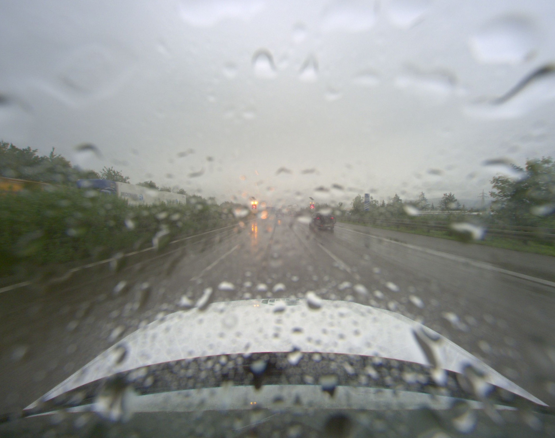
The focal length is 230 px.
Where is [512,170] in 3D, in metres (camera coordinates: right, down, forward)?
(16.48, -3.42, 16.24)

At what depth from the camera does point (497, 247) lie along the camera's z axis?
982 centimetres

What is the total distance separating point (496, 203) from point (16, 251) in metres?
26.9

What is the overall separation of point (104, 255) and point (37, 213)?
106 inches

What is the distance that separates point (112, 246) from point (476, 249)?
1443cm

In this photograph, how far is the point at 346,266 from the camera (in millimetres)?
6475

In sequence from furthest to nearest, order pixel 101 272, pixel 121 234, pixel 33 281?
pixel 121 234
pixel 101 272
pixel 33 281

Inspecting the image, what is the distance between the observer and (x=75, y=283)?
7.63 m

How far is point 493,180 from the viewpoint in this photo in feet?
57.9

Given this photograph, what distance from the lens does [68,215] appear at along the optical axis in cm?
736

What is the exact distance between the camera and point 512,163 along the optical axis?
1717 centimetres

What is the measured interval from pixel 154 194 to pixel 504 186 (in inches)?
1324

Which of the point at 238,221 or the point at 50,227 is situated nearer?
the point at 50,227

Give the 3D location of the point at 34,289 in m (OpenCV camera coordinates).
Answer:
(-6.59, 1.90, 6.40)

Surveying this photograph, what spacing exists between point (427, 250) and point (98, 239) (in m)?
12.2

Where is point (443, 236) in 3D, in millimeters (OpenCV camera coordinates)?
(9385, 978, 13237)

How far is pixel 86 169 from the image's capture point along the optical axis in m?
37.9

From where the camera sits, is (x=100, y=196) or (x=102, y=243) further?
(x=100, y=196)

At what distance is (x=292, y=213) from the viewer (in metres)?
64.5

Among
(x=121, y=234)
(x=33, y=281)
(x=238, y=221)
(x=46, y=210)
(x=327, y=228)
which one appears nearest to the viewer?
(x=33, y=281)

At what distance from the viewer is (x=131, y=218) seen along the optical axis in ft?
34.5

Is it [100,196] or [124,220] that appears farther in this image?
[100,196]

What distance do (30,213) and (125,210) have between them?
379 cm
